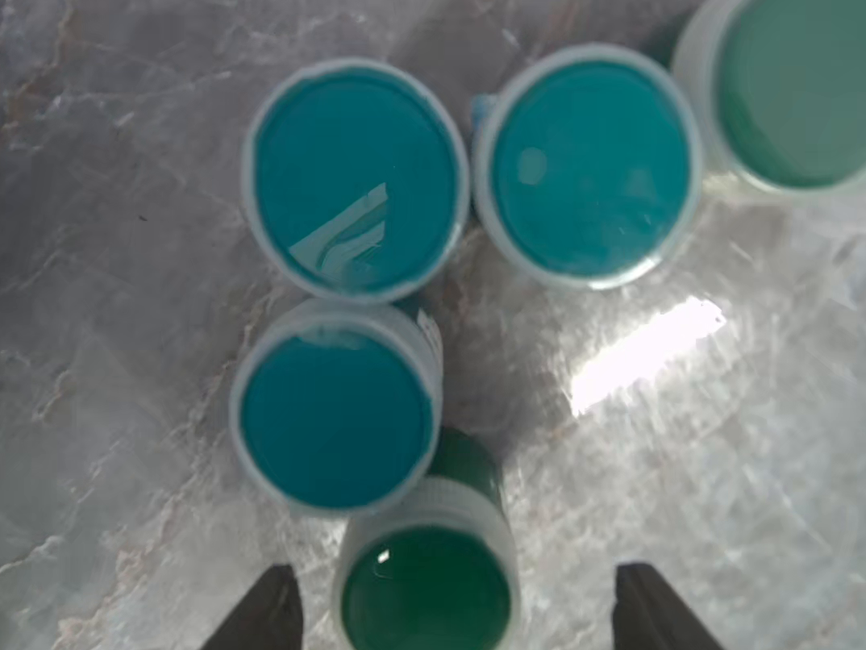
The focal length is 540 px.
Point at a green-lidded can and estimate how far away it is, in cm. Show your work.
Location: (425, 589)
Edges: (380, 511), (505, 638)
Size in pixels = √((505 - 380)² + (638 - 511)²) = 178 px
Physical size ≈ 3.0 cm
Distance from the camera = focal length × physical size / size in pixels = 540 × 3.0 / 178 = 9.1 cm
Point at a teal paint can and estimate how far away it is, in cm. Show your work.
Location: (355, 179)
Edges: (242, 180), (468, 180)
Size in pixels = 468 - 242 = 226 px
Physical size ≈ 3.3 cm
Distance from the camera = focal length × physical size / size in pixels = 540 × 3.3 / 226 = 7.9 cm
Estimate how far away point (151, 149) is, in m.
0.11
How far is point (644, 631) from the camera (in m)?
0.08
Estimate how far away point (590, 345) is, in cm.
11.8
